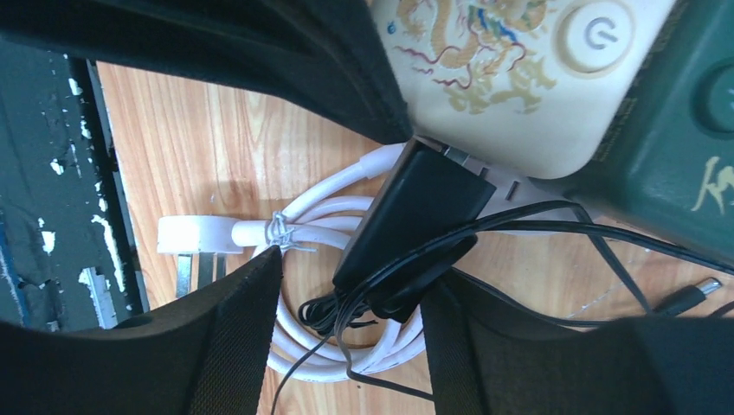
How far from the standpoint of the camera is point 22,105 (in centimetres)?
17.8

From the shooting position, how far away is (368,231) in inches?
4.14

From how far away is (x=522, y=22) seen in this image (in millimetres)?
71

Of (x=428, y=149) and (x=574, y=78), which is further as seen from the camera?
(x=428, y=149)

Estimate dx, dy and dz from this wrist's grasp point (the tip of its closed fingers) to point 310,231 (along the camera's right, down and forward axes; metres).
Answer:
(-0.019, -0.007, 0.028)

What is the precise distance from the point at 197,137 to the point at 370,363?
14.4cm

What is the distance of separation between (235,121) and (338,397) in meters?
0.163

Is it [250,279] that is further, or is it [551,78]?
[250,279]

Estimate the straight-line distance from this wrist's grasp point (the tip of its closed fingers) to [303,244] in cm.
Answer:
4.6

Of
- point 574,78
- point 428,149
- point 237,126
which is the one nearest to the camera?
point 574,78

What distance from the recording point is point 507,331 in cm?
6.6

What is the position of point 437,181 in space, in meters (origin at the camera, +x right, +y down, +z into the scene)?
(0.020, -0.006, 0.100)

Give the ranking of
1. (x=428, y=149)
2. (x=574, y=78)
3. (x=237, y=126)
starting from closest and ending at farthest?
(x=574, y=78) → (x=428, y=149) → (x=237, y=126)

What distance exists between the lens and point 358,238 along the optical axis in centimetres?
10.7

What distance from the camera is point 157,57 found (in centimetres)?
6.3

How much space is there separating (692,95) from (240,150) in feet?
0.530

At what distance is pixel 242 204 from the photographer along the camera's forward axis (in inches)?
7.27

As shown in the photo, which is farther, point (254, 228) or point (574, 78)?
point (254, 228)

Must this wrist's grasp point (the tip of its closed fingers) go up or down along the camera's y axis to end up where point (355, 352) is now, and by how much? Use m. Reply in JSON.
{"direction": "down", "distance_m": 0.061}

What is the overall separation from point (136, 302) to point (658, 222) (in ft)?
0.777

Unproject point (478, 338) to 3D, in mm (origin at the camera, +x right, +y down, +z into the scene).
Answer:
(21, 25, 68)

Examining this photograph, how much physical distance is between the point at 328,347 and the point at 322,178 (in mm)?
92

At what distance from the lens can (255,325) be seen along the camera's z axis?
111 mm

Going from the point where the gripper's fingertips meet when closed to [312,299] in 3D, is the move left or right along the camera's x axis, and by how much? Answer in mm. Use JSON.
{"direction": "left", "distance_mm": 20}

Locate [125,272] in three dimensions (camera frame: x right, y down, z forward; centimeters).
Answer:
(-13.1, 3.7, 20.3)

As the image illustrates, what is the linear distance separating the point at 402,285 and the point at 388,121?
0.054 meters

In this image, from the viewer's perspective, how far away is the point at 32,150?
185 mm
